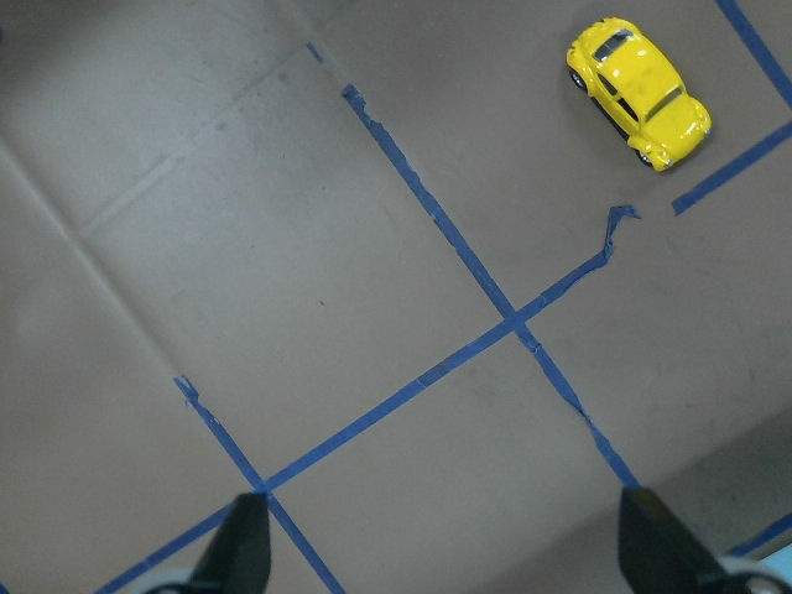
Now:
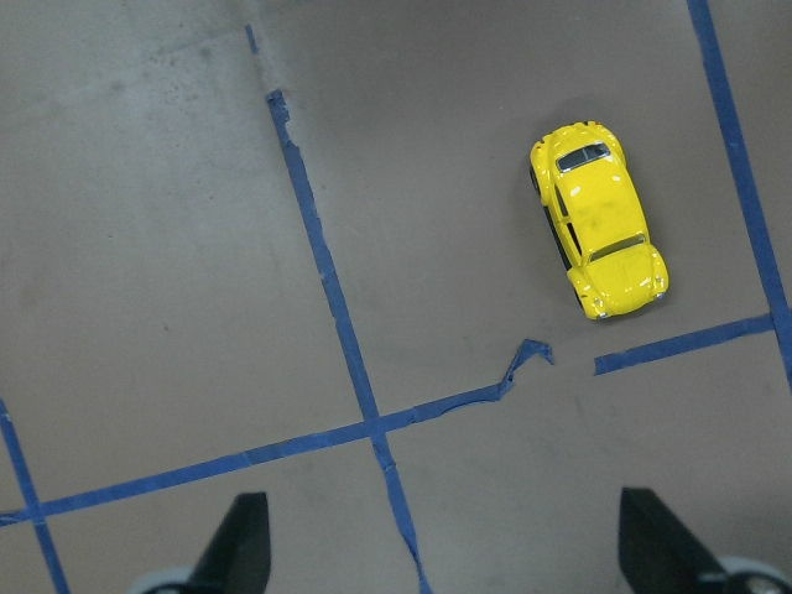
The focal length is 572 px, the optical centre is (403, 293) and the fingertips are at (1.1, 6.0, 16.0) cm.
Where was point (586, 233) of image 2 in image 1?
[637, 100]
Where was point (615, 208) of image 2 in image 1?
[652, 72]
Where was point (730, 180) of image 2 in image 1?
[727, 24]
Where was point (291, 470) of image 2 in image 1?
[459, 380]
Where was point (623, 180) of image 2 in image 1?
[649, 50]
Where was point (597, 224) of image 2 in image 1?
[643, 90]
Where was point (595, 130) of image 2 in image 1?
[612, 23]
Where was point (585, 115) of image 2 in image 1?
[598, 16]
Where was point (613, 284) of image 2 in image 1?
[669, 134]
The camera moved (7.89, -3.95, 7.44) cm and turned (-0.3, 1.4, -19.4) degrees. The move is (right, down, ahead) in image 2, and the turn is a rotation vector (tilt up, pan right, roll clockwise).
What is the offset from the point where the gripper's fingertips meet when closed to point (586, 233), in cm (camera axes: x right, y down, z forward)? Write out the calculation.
Match in image 1: (637, 100)
Lens distortion: small
Without the rotation = (637, 100) rotated by (0.3, -1.4, 19.4) degrees = (672, 184)
Parallax in x = 672 - 586 = 86 px
Pixels from centre = 672 - 403 = 269 px
Depth = (focal length × move right - pixels from centre × move ahead) / parallax = (572 × 7.89 - 269 × 7.44) / 86 = (4513.08 - 2001.36) / 86 = 2511.72 / 86 = 29.2 cm
Right of the camera = (x - centre x) × depth / focal length = (586 - 403) × 29.2 / 572 = 9.3 cm
Down from the camera = (y - centre y) × depth / focal length = (233 - 293) × 29.2 / 572 = -3.1 cm
Offset = (right, down, depth) - fingertips = (9.3, -3.1, 29.2) - (1.1, 6.0, 16.0) = (8.2, -9.1, 13.2) cm
Between the fingers? no
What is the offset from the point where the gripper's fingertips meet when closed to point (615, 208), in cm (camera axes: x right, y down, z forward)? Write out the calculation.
Match in image 1: (652, 72)
Lens distortion: small
Without the rotation = (652, 72) rotated by (0.3, -1.4, 19.4) degrees = (695, 163)
Parallax in x = 695 - 615 = 80 px
Pixels from centre = 695 - 403 = 292 px
Depth = (focal length × move right - pixels from centre × move ahead) / parallax = (572 × 7.89 - 292 × 7.44) / 80 = (4513.08 - 2172.48) / 80 = 2340.6 / 80 = 29.3 cm
Right of the camera = (x - centre x) × depth / focal length = (615 - 403) × 29.3 / 572 = 10.9 cm
Down from the camera = (y - centre y) × depth / focal length = (208 - 293) × 29.3 / 572 = -4.4 cm
Offset = (right, down, depth) - fingertips = (10.9, -4.4, 29.3) - (1.1, 6.0, 16.0) = (9.8, -10.4, 13.3) cm
Between the fingers? no
